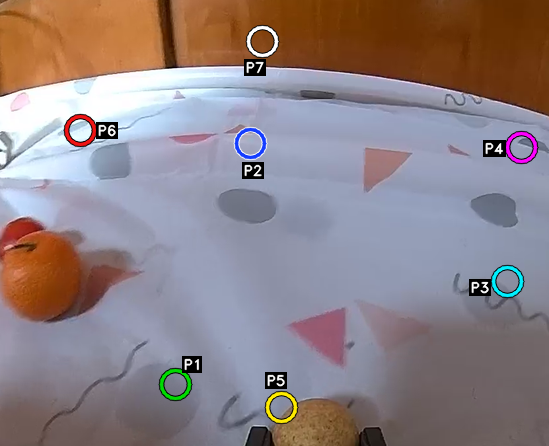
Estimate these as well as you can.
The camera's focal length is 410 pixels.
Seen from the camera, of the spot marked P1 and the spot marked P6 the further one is the spot marked P6.
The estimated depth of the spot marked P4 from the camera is 28.8 cm.
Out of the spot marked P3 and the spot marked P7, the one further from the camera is the spot marked P7.
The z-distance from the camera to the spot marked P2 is 23.4 cm.
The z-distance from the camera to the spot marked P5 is 12.8 cm.
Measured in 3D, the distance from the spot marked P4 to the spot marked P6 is 37.4 cm.
